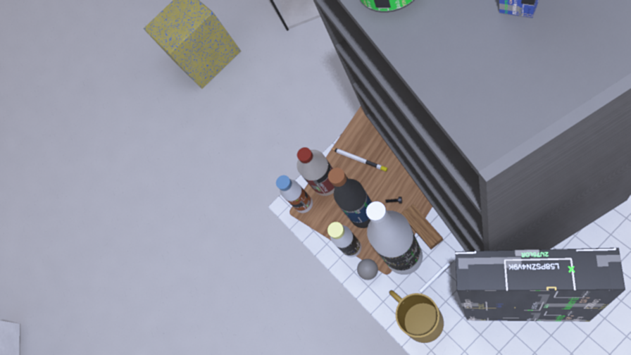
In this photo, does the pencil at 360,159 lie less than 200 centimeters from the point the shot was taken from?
Yes

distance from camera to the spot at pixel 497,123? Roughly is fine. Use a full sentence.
Relative to the camera, the spot at pixel 497,123 sits at a depth of 58 centimeters.

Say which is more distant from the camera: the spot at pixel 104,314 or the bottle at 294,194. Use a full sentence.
From the camera's viewpoint, the farther of the spot at pixel 104,314 and the bottle at 294,194 is the spot at pixel 104,314.

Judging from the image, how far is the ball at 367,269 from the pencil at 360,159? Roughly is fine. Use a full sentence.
distance from the ball at 367,269 to the pencil at 360,159 is roughly 26 centimeters

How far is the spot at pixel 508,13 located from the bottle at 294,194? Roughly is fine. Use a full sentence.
The 3D distance between the spot at pixel 508,13 and the bottle at 294,194 comes to 62 centimeters.

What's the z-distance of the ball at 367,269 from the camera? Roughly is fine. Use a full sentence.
The camera is separated from the ball at 367,269 by 110 centimeters.

